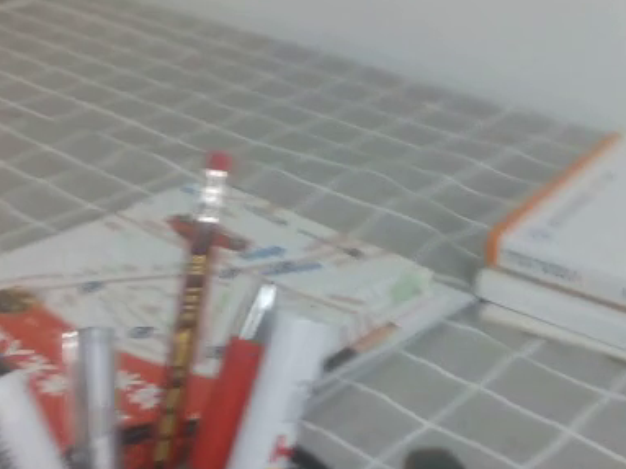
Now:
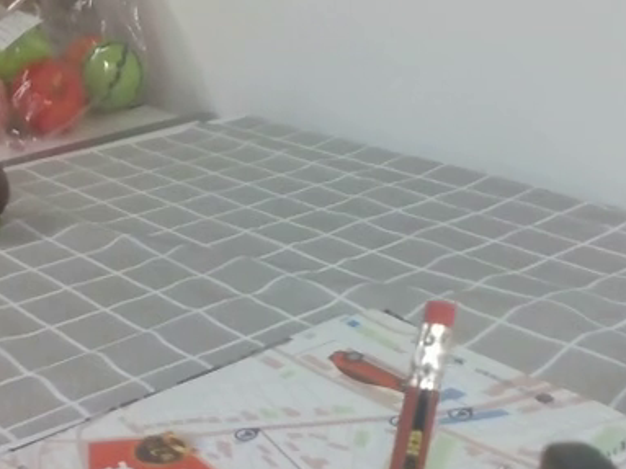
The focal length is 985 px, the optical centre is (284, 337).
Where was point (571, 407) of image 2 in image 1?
[376, 260]
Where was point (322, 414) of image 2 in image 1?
[158, 268]
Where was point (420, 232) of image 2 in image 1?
[257, 108]
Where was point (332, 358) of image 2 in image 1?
[169, 221]
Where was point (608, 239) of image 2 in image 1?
[427, 116]
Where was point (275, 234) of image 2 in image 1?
[119, 109]
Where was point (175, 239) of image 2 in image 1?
[20, 113]
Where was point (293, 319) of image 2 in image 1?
[134, 188]
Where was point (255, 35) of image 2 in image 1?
out of view
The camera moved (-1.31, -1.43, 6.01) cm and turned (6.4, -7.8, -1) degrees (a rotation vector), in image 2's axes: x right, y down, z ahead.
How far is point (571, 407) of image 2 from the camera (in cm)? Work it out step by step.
Same point in image 1: (376, 260)
Lens distortion: small
Corrected for the turn = (376, 260) rotated by (-6.4, 7.8, 1) degrees = (514, 373)
Disparity in x = 514 − 571 = -57 px
Pixels from centre = 514 − 284 = 230 px
Depth = (focal length × move right − pixels from centre × move ahead) ÷ disparity = (985 × (-1.31) − 230 × 6.01) ÷ (-57) = (-1290.35 − 1382.3) ÷ (-57) = -2672.65 ÷ (-57) = 46.9 cm
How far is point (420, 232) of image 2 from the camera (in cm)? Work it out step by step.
Same point in image 1: (257, 108)
Lens distortion: small
Corrected for the turn = (257, 108) rotated by (-6.4, 7.8, 1) degrees = (394, 221)
Disparity in x = 394 − 420 = -26 px
Pixels from centre = 394 − 284 = 110 px
Depth = (focal length × move right − pixels from centre × move ahead) ÷ disparity = (985 × (-1.31) − 110 × 6.01) ÷ (-26) = (-1290.35 − 661.1) ÷ (-26) = -1951.45 ÷ (-26) = 75.1 cm
